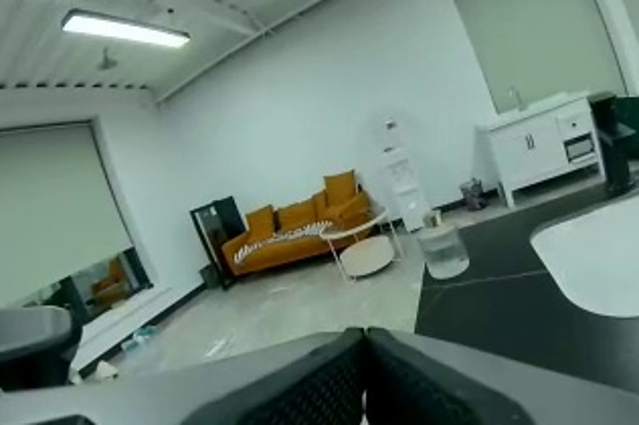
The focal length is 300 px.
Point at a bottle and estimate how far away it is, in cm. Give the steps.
Pixel: (441, 249)
Opposite edges: (430, 213), (452, 276)
Size in the image = √((452 − 430)² + (276 − 213)²) = 67 px
Real size ≈ 10.7 cm
Depth = focal length × real size ÷ size in the image = 300 × 10.7 ÷ 67 = 47.9 cm
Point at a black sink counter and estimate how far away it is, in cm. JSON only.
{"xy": [512, 310], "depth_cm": 35.0}
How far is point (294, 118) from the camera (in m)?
3.530
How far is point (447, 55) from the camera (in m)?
3.038
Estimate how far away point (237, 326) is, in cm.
235.3
